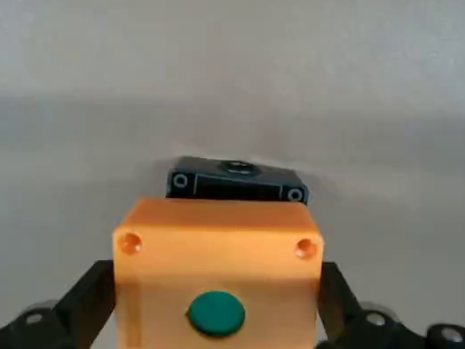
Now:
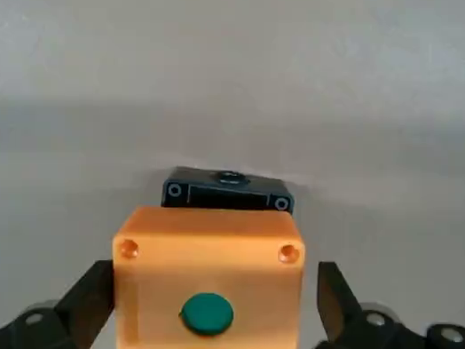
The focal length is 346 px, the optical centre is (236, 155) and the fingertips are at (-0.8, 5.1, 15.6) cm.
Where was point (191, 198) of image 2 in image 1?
[198, 189]
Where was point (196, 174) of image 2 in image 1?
[203, 164]
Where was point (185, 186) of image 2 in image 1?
[192, 176]
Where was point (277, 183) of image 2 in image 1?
[289, 173]
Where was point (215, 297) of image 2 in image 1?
[225, 295]
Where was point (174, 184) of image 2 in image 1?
[180, 174]
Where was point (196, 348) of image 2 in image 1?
out of view
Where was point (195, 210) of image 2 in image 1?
[203, 201]
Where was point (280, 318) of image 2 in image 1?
[295, 320]
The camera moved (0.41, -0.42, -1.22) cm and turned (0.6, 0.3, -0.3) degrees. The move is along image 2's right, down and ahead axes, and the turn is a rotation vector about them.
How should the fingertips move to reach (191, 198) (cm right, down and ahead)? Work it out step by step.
Match in image 1: (198, 189)
Lens distortion: small
Without the rotation = (198, 189) rotated by (-0.6, -0.3, 0.3) degrees = (196, 192)
Shift in y = 192 - 198 = -6 px, too small to triangulate
Estimated depth ≈ 18.1 cm
Right of the camera = (x - centre x) * depth / focal length = (191 - 236) * 18.1 / 346 = -2.4 cm
Down from the camera = (y - centre y) * depth / focal length = (198 - 155) * 18.1 / 346 = 2.2 cm
Offset = (right, down, depth) - fingertips = (-2.4, 2.2, 18.1) - (-0.8, 5.1, 15.6) = (-1.6, -2.9, 2.5) cm
Would closing now pinch that exact spot? no
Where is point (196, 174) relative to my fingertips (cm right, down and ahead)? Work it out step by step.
Match in image 1: (203, 164)
Lens distortion: small
Without the rotation = (203, 164) rotated by (-0.6, -0.3, 0.3) degrees = (201, 167)
Shift in y = 167 - 174 = -7 px, too small to triangulate
Estimated depth ≈ 19.9 cm
Right of the camera = (x - centre x) * depth / focal length = (196 - 236) * 19.9 / 346 = -2.3 cm
Down from the camera = (y - centre y) * depth / focal length = (174 - 155) * 19.9 / 346 = 1.1 cm
Offset = (right, down, depth) - fingertips = (-2.3, 1.1, 19.9) - (-0.8, 5.1, 15.6) = (-1.5, -4.0, 4.3) cm
Would closing now pinch that exact spot? no
